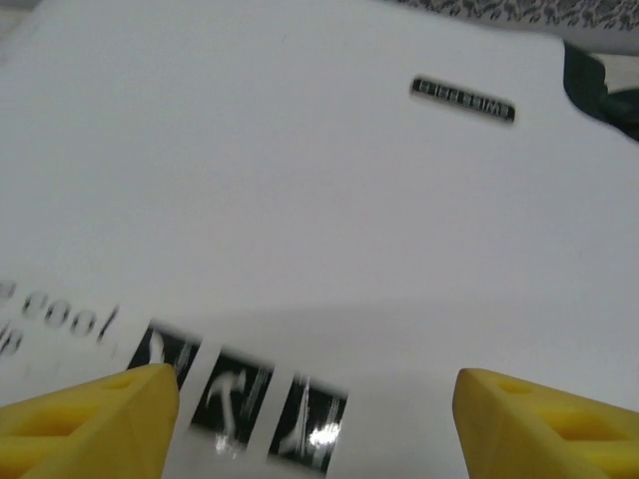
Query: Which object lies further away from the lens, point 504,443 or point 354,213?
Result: The farther one is point 354,213.
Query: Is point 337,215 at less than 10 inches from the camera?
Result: yes
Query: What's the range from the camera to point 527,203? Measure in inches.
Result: It's about 7.4 inches away.
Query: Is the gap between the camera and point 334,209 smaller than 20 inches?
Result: yes
